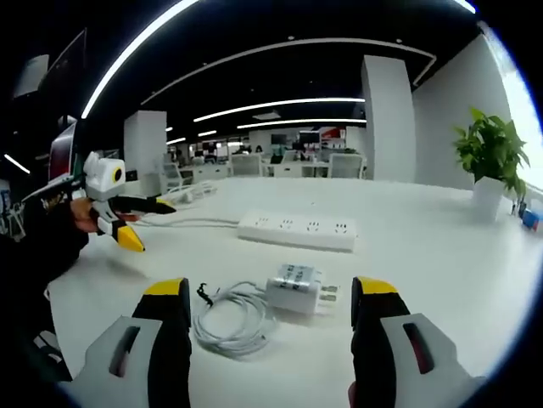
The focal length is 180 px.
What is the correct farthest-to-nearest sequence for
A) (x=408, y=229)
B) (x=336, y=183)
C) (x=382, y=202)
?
(x=336, y=183) → (x=382, y=202) → (x=408, y=229)

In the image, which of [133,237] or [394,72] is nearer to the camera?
[133,237]

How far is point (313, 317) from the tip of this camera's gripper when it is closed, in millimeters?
63

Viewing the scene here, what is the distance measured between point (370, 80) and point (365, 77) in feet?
0.761

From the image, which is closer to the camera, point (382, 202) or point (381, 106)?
point (382, 202)

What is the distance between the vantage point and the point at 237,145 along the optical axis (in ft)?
16.282

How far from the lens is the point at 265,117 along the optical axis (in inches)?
185.60

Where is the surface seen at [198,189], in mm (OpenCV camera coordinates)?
(-283, -53, 661)

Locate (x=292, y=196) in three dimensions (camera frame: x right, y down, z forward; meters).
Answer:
(0.074, -0.023, 0.608)

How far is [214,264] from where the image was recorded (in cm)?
24.5

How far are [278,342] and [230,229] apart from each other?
11.30 inches

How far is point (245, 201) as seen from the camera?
0.577 m

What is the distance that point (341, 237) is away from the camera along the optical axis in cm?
25.7

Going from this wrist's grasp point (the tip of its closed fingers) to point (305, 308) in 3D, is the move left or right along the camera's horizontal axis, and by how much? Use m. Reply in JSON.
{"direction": "right", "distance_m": 0.021}

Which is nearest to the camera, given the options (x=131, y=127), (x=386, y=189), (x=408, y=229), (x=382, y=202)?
(x=408, y=229)

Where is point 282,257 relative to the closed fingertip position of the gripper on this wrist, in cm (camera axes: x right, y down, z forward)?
(0.8, 2.8, 13.8)

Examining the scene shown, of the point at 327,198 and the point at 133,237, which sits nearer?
the point at 133,237

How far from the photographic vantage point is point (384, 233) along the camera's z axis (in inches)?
12.48

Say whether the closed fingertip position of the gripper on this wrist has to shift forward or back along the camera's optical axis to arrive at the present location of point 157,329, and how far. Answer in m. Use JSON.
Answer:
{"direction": "back", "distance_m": 0.075}

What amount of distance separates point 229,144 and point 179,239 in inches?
199.70

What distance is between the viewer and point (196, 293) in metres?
0.176

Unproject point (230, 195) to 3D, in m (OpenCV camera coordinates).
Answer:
(-0.153, -0.029, 0.675)

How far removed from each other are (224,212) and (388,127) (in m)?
3.108

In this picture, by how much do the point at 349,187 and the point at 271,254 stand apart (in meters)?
0.596

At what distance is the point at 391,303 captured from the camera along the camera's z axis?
0.210ft

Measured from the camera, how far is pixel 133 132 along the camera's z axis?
3.452 metres

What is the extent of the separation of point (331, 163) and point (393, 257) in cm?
188.4
